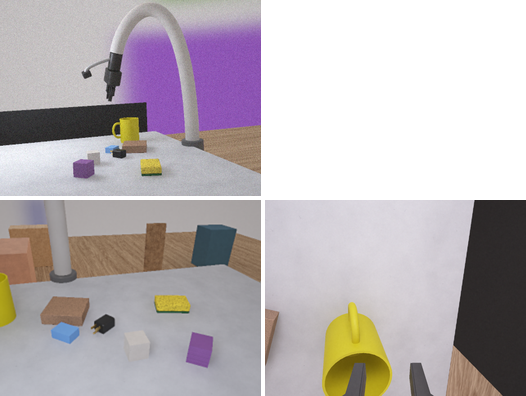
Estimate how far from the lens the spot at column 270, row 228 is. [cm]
Close to 24.5 centimetres.
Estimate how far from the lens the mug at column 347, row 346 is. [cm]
Close to 23.0 centimetres.
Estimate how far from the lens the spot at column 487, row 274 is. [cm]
Close to 50.7 centimetres.
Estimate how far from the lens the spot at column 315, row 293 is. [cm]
Close to 28.8 centimetres.
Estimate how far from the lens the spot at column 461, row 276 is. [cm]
Close to 34.9 centimetres.
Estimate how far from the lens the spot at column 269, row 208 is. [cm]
Close to 23.7 centimetres.
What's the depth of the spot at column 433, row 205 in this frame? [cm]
Depth: 29.3 centimetres.
